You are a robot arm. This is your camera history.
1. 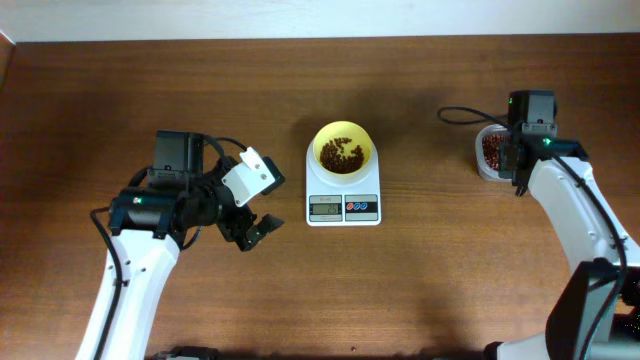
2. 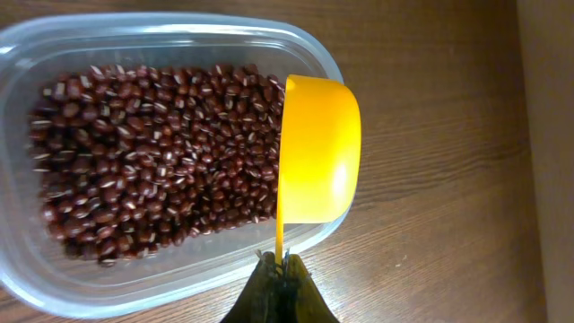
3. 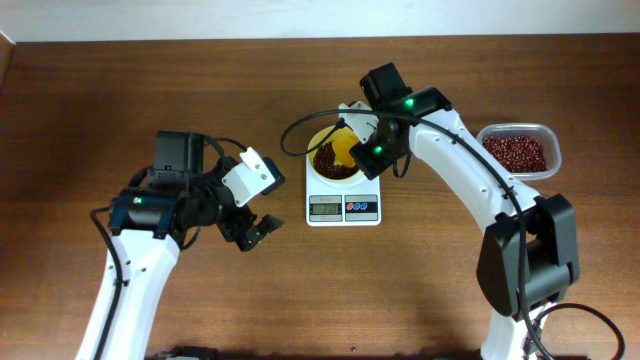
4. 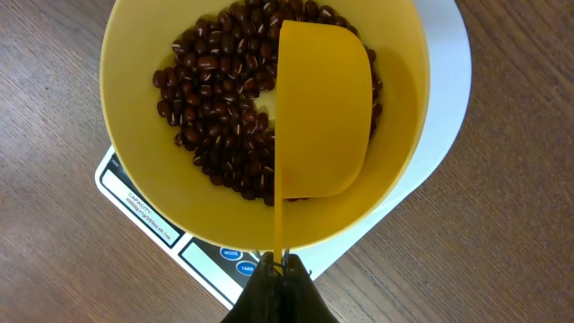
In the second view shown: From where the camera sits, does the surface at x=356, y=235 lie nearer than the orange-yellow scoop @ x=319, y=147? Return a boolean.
false
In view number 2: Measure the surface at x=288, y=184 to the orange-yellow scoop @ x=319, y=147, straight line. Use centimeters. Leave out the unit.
1.6
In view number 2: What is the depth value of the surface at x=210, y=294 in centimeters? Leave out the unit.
20.0
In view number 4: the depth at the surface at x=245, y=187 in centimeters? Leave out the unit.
14.5
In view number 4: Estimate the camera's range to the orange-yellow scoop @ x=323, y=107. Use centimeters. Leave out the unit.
10.2
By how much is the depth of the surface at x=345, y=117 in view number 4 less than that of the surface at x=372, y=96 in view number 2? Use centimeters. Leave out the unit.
16.7
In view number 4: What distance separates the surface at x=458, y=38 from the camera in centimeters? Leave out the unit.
13.2
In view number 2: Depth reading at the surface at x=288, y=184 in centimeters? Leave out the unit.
9.8
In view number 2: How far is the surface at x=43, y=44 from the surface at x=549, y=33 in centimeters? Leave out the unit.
52.4
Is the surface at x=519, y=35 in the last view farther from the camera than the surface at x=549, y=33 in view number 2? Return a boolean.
false
